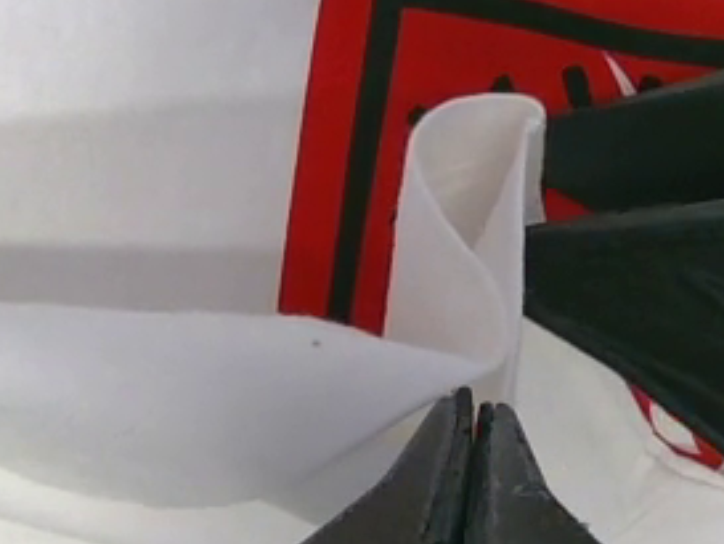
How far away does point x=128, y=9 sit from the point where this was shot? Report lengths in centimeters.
Depth: 22.5 cm.
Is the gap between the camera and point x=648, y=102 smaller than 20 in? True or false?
True
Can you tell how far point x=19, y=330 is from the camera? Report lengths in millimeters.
Approximately 221 mm.
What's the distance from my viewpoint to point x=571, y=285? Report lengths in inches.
Point x=571, y=285 sits about 7.2 in away.
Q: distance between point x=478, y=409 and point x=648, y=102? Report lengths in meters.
0.099 m or so.
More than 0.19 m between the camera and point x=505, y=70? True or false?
True
